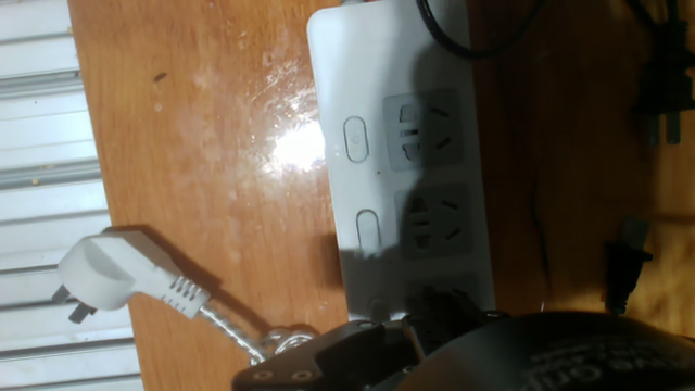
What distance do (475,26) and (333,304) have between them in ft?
0.52

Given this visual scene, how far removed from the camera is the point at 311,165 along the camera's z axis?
0.25m

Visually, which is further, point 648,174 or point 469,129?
point 648,174

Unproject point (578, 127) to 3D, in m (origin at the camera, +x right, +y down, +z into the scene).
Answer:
(0.113, -0.035, 0.248)

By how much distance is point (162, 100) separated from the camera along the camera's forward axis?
0.24 meters

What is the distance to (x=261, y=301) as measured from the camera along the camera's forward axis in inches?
10.25

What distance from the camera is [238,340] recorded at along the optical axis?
237 mm

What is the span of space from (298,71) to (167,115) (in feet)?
0.23

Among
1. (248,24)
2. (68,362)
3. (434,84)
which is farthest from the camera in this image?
(68,362)

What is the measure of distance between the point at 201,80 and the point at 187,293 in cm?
10.4

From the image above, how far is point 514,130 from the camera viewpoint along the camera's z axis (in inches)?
9.78

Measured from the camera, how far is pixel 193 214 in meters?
0.25

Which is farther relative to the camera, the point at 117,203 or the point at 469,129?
the point at 117,203

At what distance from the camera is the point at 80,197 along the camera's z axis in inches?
10.02

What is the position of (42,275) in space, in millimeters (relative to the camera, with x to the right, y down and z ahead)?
(-165, 41, 261)

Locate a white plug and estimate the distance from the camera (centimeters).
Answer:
[109, 270], 22.5 centimeters

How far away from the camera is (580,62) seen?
0.799 feet

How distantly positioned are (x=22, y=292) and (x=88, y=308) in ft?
0.19
